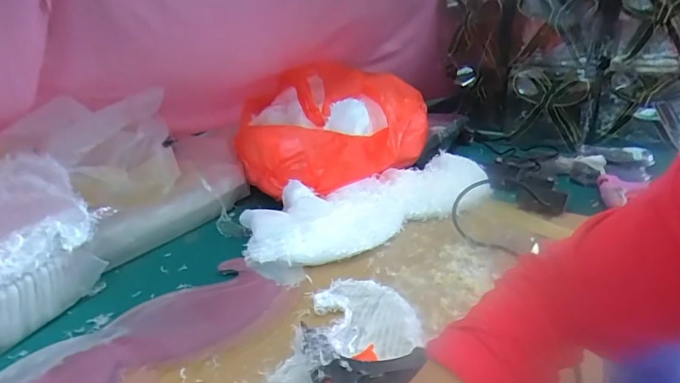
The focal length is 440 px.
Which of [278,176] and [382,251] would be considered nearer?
[382,251]

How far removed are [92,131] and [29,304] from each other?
0.290 metres

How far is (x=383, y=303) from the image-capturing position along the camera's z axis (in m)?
0.527

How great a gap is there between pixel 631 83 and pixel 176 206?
43.06 inches

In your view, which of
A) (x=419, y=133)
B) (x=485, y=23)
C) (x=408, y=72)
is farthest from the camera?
(x=408, y=72)

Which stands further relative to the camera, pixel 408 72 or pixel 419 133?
pixel 408 72

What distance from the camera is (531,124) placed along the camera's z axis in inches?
44.68

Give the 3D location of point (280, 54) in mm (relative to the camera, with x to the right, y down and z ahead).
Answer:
(-122, -282, 906)

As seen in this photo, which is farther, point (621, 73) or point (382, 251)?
point (621, 73)

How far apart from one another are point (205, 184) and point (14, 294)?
32.3 cm

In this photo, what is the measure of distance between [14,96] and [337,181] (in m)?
0.460

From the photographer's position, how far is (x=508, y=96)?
121.6 centimetres

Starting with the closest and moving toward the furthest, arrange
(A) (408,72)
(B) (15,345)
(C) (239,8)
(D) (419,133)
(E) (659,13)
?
(B) (15,345), (C) (239,8), (D) (419,133), (E) (659,13), (A) (408,72)

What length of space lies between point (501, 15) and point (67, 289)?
117.3cm

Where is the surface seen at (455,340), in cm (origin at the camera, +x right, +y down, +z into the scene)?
(8.3, 10.7, 31.8)

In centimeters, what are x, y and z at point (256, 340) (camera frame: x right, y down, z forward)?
(-9.2, 16.4, 48.8)

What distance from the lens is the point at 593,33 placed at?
3.757ft

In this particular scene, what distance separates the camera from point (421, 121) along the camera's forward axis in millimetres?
847

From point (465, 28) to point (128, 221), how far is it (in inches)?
40.55

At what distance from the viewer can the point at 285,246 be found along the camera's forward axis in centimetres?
60.6

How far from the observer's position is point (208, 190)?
0.762 metres

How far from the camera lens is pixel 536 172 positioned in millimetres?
927

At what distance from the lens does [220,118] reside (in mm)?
1031
